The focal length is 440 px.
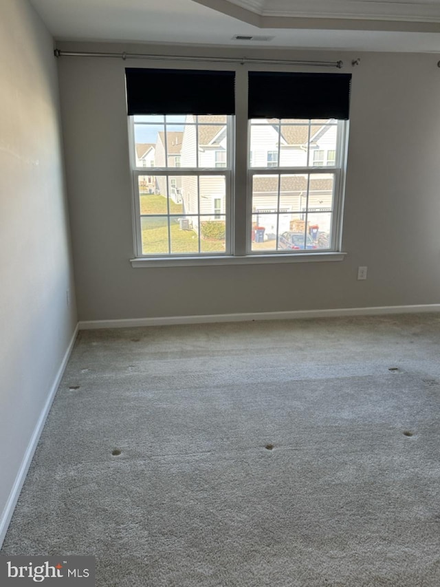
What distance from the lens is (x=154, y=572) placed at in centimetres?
154

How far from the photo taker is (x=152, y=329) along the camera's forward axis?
386cm

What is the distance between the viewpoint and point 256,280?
4.02 metres

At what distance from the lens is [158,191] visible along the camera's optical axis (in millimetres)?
3750

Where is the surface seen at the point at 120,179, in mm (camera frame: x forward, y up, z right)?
(3621, 947, -824)

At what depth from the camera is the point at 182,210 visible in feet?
12.5

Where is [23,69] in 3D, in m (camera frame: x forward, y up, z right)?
(2.34, 1.20, -1.05)

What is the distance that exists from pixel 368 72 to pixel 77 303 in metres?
3.19

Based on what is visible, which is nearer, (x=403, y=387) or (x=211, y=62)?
(x=403, y=387)

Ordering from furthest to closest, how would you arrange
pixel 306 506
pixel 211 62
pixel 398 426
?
pixel 211 62 > pixel 398 426 > pixel 306 506

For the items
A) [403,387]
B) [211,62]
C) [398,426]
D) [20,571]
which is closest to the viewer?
[20,571]

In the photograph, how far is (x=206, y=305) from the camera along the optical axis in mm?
4012

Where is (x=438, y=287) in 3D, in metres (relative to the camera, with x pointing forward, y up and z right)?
(4.33, 0.06, 2.16)

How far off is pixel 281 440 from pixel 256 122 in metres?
2.66

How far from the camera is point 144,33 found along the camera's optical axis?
3.15 metres

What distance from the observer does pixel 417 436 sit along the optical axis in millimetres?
2324

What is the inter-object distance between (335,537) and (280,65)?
11.1 ft

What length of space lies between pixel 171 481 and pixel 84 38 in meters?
3.13

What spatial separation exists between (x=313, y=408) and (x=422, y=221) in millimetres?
2466

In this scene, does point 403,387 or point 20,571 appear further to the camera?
point 403,387

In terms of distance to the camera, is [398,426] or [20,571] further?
[398,426]

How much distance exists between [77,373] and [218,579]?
186 centimetres

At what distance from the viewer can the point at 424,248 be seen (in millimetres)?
4207
